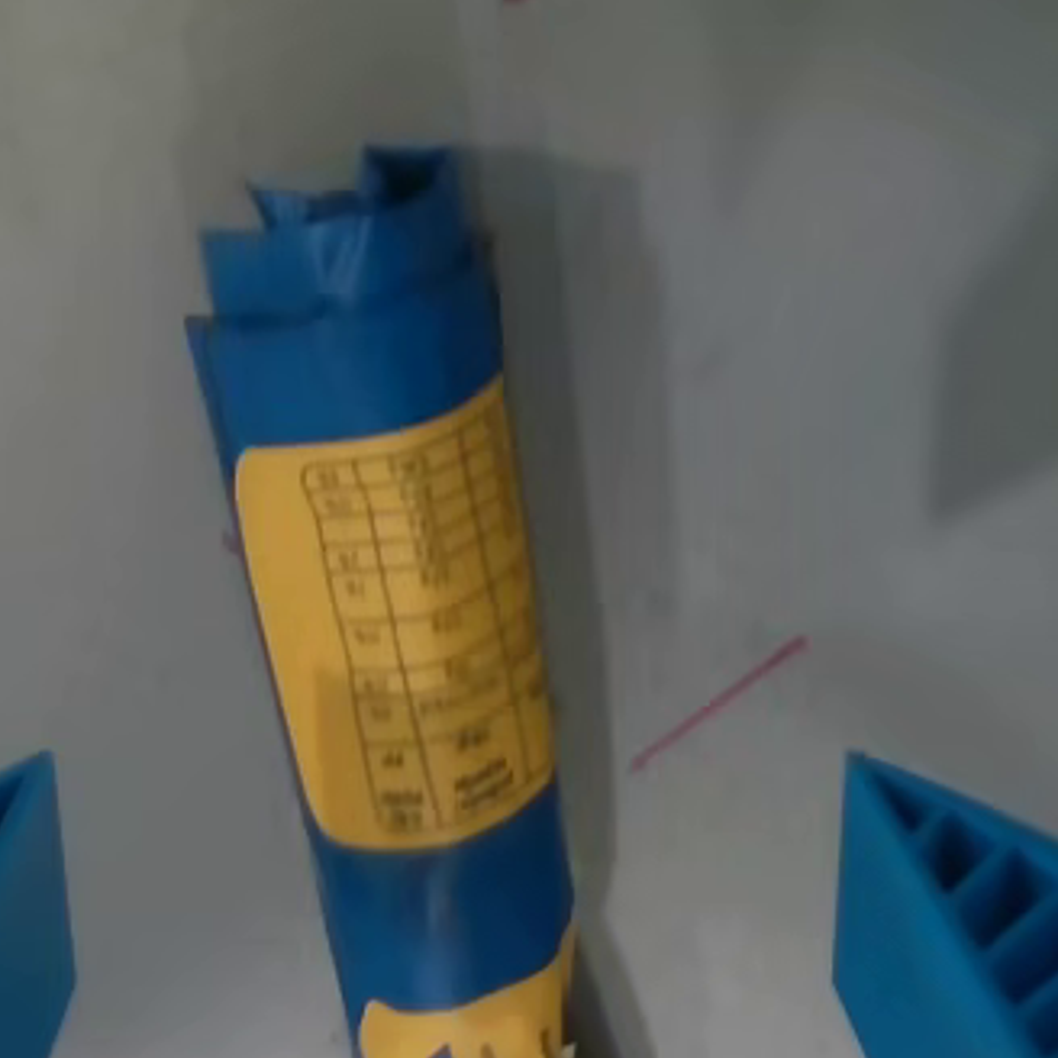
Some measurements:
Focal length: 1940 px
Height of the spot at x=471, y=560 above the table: 0.032 m
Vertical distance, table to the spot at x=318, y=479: 0.030 m
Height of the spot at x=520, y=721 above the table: 0.028 m
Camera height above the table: 0.242 m
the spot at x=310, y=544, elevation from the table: 0.028 m
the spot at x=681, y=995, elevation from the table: 0.000 m
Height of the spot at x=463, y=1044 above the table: 0.032 m
